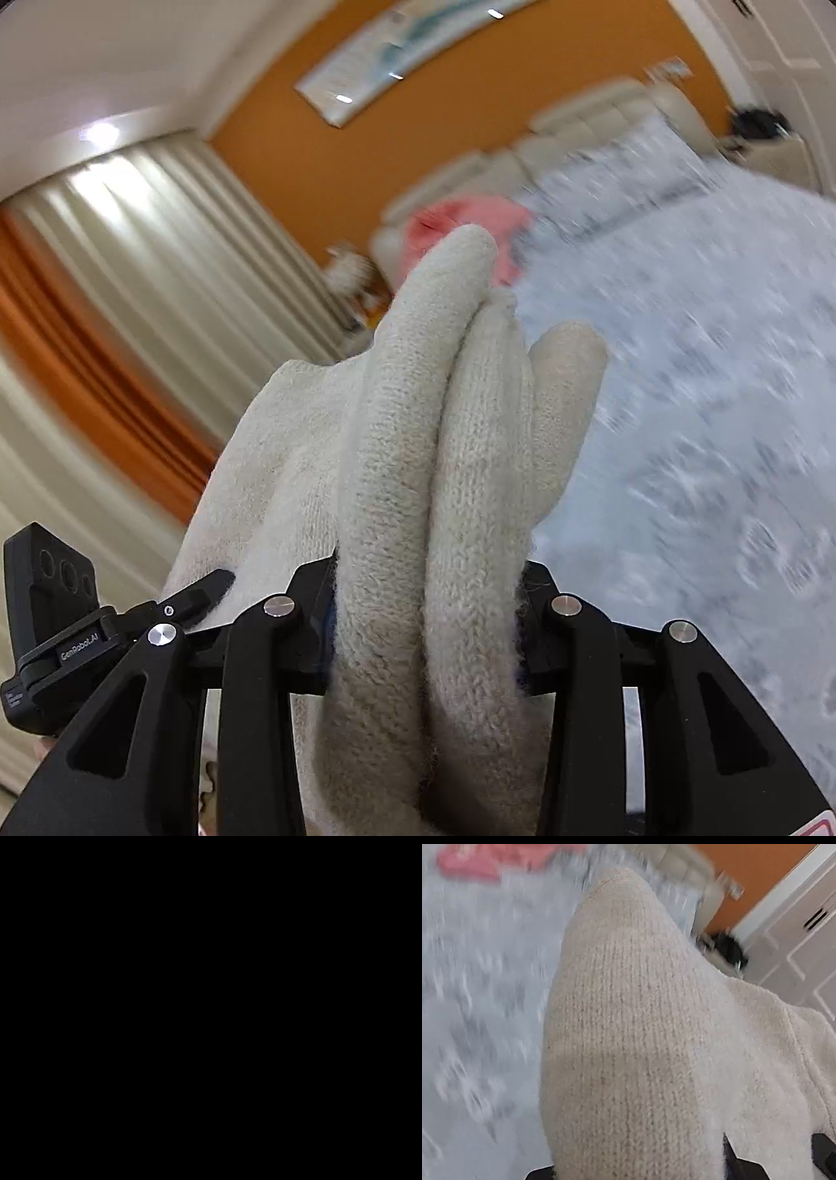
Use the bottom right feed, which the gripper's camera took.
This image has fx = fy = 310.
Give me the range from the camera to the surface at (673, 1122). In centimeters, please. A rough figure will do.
8
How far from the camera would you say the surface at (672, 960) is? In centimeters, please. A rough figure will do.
12
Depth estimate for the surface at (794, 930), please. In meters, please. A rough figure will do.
2.12
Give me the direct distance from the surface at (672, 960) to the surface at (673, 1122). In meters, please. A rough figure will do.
0.06
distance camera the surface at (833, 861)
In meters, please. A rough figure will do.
1.96
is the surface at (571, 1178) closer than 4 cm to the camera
Nope.
